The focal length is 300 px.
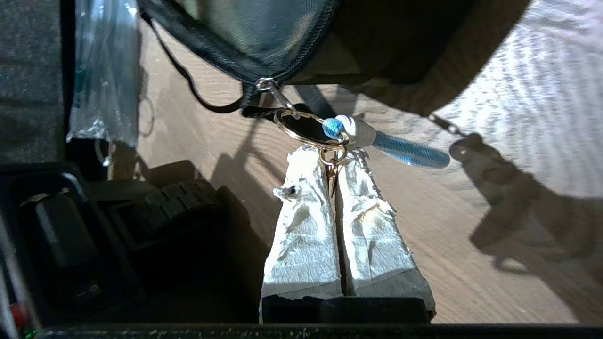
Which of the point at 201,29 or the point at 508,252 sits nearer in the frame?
the point at 201,29

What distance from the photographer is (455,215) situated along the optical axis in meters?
0.264

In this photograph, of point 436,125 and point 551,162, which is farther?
point 436,125

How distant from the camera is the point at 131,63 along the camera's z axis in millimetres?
607

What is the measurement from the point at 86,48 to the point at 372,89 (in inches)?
22.66

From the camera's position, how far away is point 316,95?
1.103 ft

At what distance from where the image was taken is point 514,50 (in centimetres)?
21.7

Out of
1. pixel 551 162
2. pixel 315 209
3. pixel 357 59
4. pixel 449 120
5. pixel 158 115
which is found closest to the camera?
pixel 315 209

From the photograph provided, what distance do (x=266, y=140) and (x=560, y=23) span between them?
0.306 m

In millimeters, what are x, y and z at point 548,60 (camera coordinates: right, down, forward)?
(168, -76, 207)

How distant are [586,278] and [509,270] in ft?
0.149

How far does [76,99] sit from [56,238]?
442 mm

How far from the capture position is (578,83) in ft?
0.655

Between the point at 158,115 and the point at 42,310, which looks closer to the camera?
the point at 42,310

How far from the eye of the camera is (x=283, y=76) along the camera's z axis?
0.159 m

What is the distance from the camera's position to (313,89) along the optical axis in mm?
336

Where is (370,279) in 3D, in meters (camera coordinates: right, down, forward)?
(0.016, 0.026, 0.073)

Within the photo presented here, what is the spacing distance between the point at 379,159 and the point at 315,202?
0.229 m

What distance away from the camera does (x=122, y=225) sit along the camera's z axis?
37.6cm

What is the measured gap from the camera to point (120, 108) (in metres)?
0.639

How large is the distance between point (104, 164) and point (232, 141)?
57.8 cm

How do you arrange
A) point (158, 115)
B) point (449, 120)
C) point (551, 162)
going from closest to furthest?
1. point (551, 162)
2. point (449, 120)
3. point (158, 115)

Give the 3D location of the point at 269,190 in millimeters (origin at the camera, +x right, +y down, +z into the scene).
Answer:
(-47, 27, 417)
